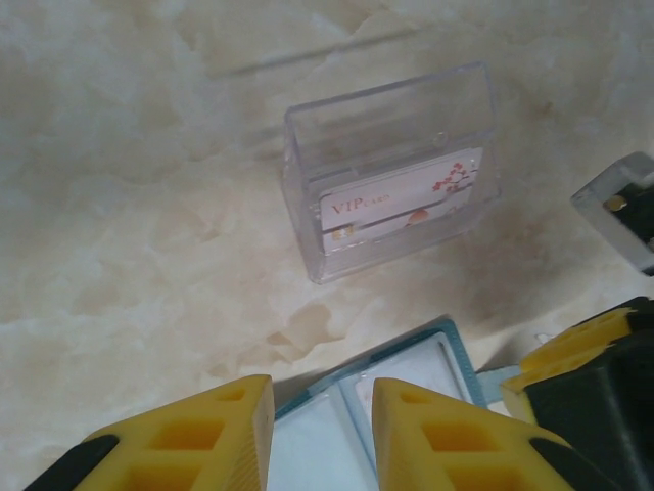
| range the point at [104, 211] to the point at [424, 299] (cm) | 19.2 |
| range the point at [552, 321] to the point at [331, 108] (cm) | 20.1 |
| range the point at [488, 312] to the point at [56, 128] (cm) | 27.5 |
